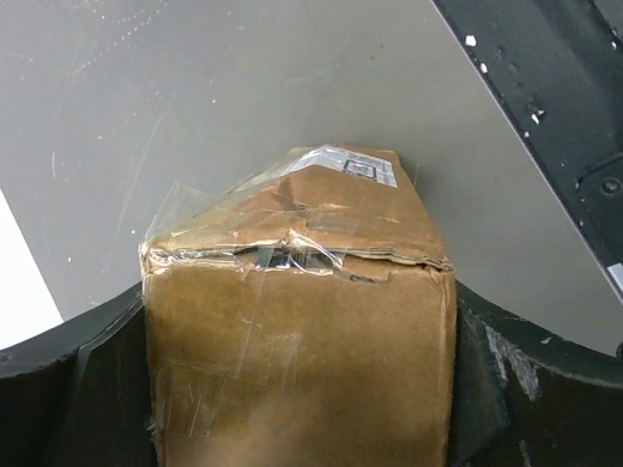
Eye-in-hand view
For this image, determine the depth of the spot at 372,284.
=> 97 mm.
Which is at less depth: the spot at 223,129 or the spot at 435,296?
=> The spot at 435,296.
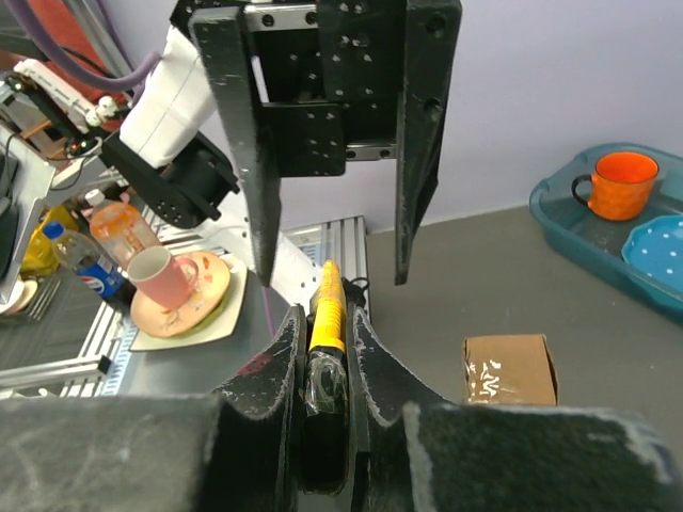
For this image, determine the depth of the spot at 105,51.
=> 614 mm.
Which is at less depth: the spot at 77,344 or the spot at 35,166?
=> The spot at 35,166.
